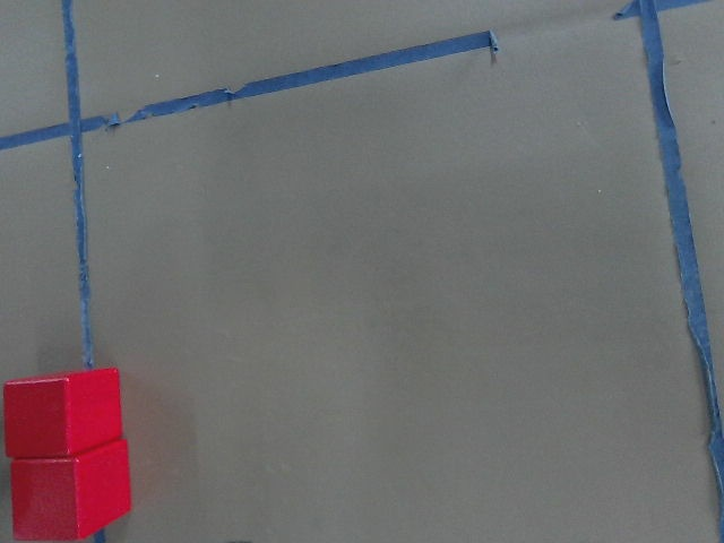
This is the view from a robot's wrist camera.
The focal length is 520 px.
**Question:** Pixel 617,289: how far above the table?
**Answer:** 0.0 centimetres

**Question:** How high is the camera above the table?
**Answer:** 33.1 centimetres

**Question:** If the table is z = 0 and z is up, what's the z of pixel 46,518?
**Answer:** 5.2 centimetres

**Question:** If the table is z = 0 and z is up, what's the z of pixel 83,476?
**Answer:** 4.4 centimetres

